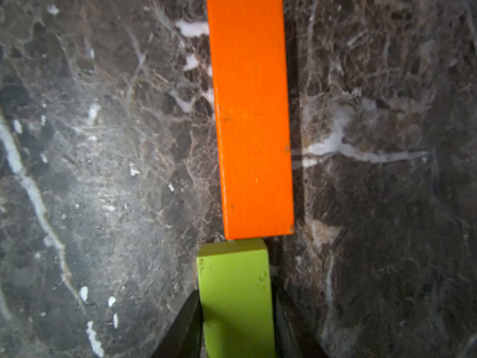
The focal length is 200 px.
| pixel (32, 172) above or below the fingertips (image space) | above |
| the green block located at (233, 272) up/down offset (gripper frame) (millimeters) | 21 up |
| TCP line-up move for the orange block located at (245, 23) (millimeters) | 3 right / 105 up |
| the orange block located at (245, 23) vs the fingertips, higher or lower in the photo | higher |
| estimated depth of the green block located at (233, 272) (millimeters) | 81 |
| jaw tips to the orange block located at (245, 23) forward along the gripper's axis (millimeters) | 31 |
